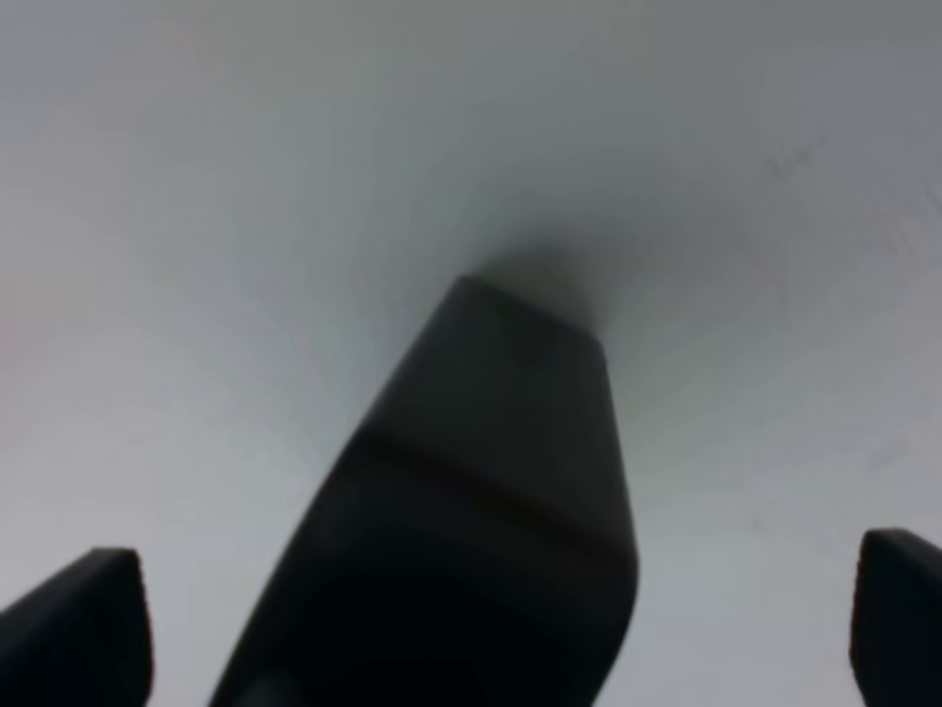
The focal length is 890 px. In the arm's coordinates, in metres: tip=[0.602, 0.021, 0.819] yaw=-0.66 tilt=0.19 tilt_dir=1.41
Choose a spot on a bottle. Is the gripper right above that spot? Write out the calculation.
Bottle: at (486, 486)
Going straight down, the gripper lands at: (493, 579)
Gap right in the image ≈ 0.000 m
Gap up in the image ≈ 0.023 m
Image right, in the arm's axes = (cos(yaw), sin(yaw)) = (cos(-0.66), sin(-0.66)) = (0.790, -0.613)
Image up, in the arm's axes = (-sin(yaw), cos(yaw)) = (0.613, 0.790)
Move = gap right × image right + gap up × image up = 0.000 × (0.790, -0.613) + 0.023 × (0.613, 0.790) = (0.014, 0.018) m
Target = tip + move = (0.602, 0.021) + (0.014, 0.018) = (0.616, 0.039) m
Length of the move = √(0.014² + 0.018²) = 0.023 m
Lined up (within 0.02 m)? 0.023 ≥ 0.02, so no
